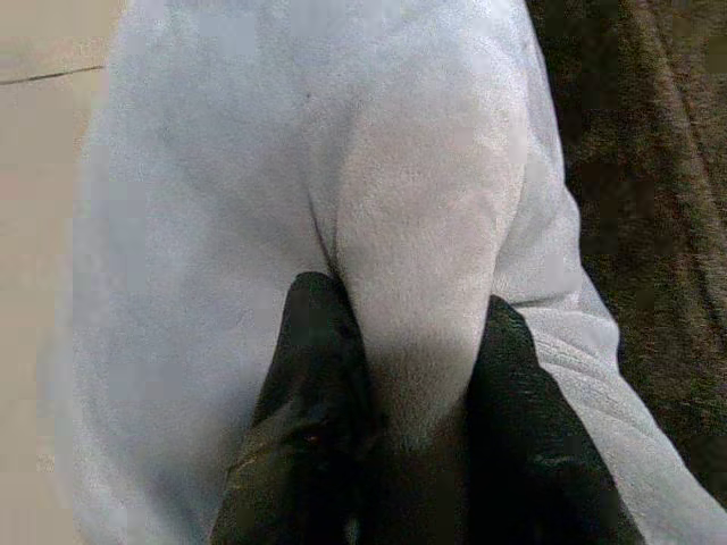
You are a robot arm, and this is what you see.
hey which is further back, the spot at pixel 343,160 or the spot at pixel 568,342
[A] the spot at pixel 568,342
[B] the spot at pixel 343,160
A
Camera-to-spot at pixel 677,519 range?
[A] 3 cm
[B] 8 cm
B
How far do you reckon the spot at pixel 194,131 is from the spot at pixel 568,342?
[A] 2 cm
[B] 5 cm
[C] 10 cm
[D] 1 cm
C
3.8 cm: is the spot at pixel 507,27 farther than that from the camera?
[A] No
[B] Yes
B
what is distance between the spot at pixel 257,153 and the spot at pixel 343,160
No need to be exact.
3 cm
